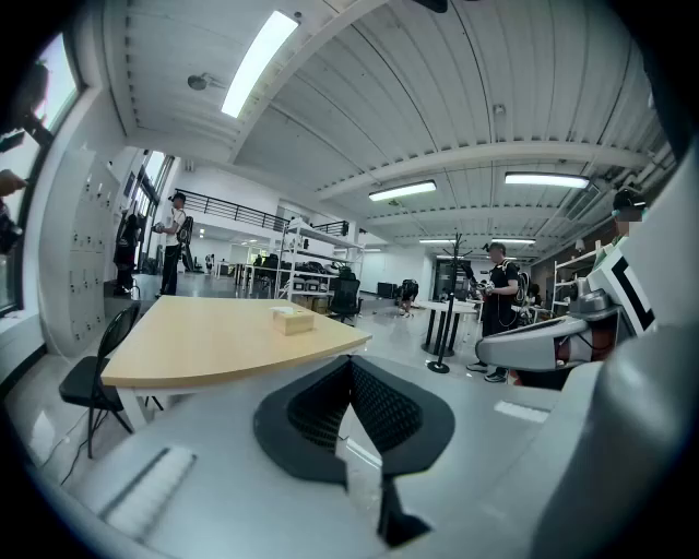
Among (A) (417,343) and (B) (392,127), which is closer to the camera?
(B) (392,127)

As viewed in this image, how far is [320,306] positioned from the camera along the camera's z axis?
3195 millimetres

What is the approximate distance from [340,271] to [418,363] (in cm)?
224.3

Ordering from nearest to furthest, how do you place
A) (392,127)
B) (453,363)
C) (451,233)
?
(392,127), (453,363), (451,233)

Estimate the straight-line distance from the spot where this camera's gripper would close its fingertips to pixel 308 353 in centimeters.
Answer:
49.3

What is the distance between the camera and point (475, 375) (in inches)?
63.21

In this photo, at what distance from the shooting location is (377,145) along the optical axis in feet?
6.057

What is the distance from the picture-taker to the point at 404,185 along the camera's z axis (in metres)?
2.264

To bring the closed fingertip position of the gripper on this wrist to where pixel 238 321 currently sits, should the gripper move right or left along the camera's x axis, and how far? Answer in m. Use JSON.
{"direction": "left", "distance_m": 0.536}

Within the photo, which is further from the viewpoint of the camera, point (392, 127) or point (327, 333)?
point (392, 127)

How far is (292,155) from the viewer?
2167 millimetres

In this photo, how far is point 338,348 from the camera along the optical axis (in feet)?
2.047

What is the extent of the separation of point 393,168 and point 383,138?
553 millimetres

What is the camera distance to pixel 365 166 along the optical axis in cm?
233.5

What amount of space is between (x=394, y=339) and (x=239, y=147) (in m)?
3.908

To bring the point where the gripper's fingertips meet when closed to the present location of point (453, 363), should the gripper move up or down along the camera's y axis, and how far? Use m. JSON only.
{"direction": "down", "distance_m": 1.167}

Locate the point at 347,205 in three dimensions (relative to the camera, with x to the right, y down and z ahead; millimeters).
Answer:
(-7, -1836, 4003)

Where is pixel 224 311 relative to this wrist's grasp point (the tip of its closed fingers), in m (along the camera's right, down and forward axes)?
(-0.696, 0.137, 0.672)

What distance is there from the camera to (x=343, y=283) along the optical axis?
3.039 m

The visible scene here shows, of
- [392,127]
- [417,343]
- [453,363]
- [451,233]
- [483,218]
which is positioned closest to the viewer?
[392,127]

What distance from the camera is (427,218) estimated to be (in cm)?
382.2

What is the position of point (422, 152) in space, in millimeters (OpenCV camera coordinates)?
(1004, -1705, 1808)

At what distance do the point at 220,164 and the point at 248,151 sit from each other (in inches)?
20.04

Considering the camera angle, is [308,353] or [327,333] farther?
[327,333]

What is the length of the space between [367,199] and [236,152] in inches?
106.01

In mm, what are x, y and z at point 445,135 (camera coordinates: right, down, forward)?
(1149, -1684, 1422)

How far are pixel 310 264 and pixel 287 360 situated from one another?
2.842 m
